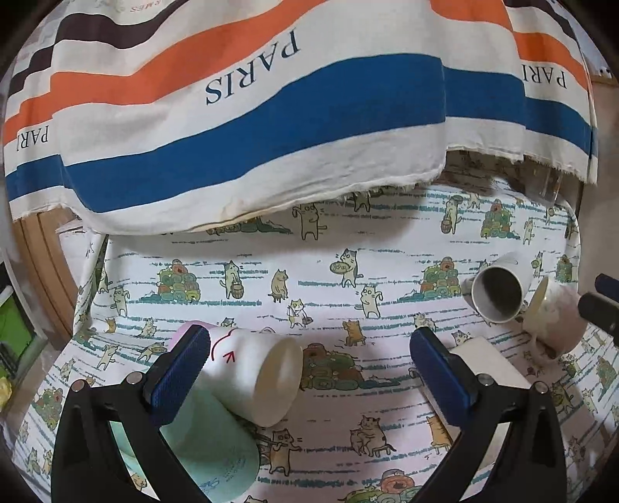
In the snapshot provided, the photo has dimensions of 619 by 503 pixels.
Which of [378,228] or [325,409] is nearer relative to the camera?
[325,409]

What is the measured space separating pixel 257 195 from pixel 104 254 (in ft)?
0.902

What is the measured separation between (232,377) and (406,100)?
23.9 cm

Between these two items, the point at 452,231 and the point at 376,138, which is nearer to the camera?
the point at 376,138

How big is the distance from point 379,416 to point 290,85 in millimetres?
292

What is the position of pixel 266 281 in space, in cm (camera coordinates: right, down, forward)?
(-5.7, 3.2, 31.6)

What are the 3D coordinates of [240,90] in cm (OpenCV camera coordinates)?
(-6.9, -17.0, 19.0)

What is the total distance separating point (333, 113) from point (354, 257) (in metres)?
0.197

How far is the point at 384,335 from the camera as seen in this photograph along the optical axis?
0.858ft

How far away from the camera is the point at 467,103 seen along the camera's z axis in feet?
0.618

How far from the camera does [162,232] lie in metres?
0.218

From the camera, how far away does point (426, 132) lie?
0.509ft

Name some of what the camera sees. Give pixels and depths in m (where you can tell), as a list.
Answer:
- speckled beige cup [562, 317]
- grey-white cup [497, 288]: 0.288 m
- mint green cup [209, 445]

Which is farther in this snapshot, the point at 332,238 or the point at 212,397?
the point at 332,238

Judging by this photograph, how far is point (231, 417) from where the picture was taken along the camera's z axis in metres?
0.141

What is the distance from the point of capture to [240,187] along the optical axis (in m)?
0.198

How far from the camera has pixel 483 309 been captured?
27.2 cm

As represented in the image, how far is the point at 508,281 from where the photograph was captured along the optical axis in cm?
28.4
